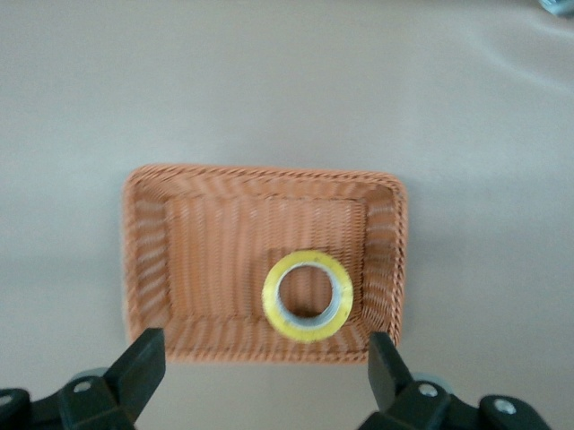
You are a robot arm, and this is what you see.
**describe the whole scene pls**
A brownish-orange rectangular basket sits on a smooth light grey surface, with a roll of yellow tape inside it toward the lower right. Two black gripper fingers reach in from the bottom corners. A small part of a bluish, shiny object shows at the top right corner.

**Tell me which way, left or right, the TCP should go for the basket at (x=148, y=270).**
Left.

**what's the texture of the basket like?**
It has a woven, wicker-like texture with a braided-looking rim.

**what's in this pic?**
A roll of yellow tape sits in a rectangular woven basket on a plain grey surface, with black gripper fingers at the bottom edge.

